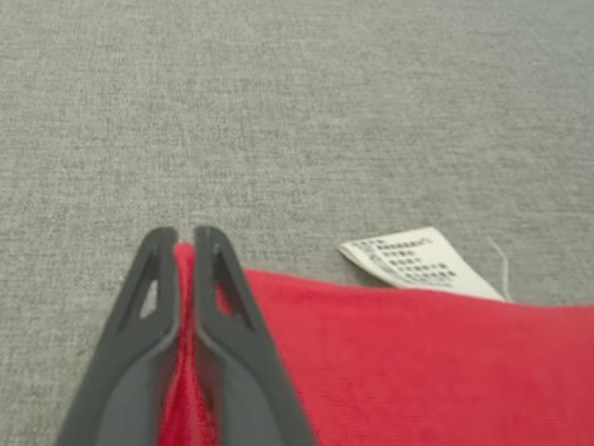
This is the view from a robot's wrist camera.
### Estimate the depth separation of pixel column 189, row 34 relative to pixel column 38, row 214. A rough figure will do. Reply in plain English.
Around 6cm deeper.

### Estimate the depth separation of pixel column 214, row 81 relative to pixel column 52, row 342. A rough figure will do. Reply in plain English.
Around 7cm deeper.

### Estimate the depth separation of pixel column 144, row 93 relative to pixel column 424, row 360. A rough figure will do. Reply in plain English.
Around 5cm deeper.

